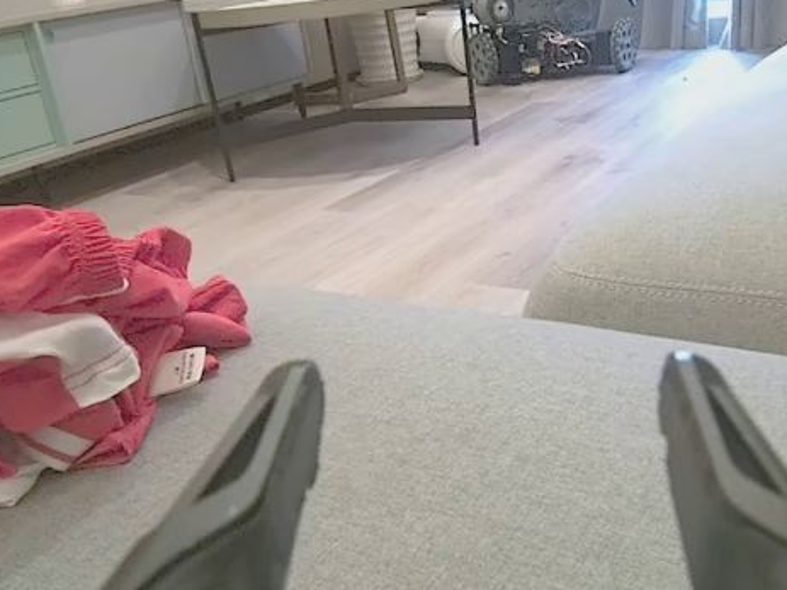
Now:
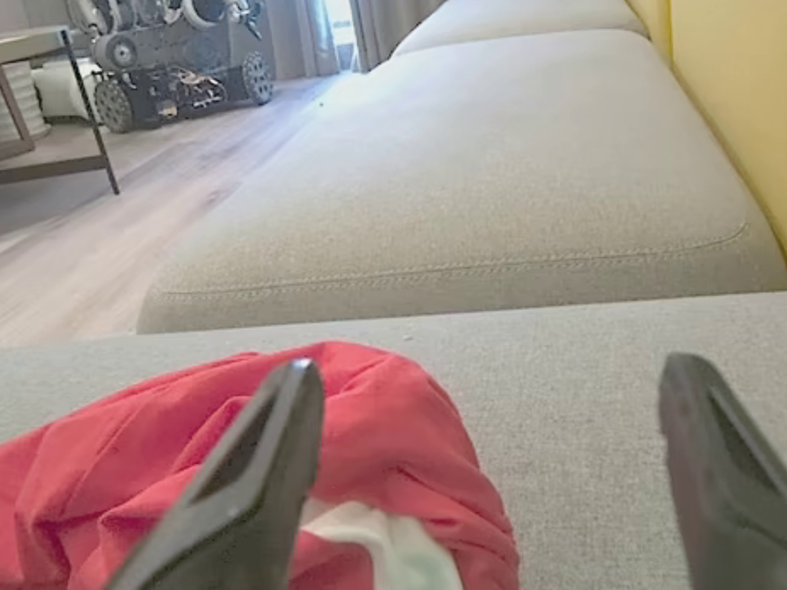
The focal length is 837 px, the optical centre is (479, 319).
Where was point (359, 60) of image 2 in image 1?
[730, 36]
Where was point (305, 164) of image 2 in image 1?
[726, 150]
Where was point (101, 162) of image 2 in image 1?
[467, 112]
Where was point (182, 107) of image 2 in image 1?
[545, 67]
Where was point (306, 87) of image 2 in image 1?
[669, 59]
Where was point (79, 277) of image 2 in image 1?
[435, 222]
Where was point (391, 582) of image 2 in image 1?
out of view
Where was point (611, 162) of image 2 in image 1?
out of view
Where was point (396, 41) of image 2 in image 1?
out of view
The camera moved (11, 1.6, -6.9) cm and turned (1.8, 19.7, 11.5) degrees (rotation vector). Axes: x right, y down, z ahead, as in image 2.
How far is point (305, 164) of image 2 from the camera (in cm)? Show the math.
Same point in image 1: (726, 150)
Lens distortion: small
With the camera's turn undone = (726, 150) rotated by (-1.8, -19.7, -11.5) degrees = (398, 167)
Parallax in x = 398 − 305 = 93 px
Pixels from centre = 398 − 479 = -81 px
Depth = (focal length × move right − pixels from centre × move ahead) ÷ parallax = (837 × 11 − (-81) × (-6.9)) ÷ 93 = (9207 − 558.9) ÷ 93 = 8648.1 ÷ 93 = 93.0 cm
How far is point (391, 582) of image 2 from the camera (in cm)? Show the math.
Same point in image 1: out of view, so can't triangulate
Depth by eye ≈ 22.5 cm
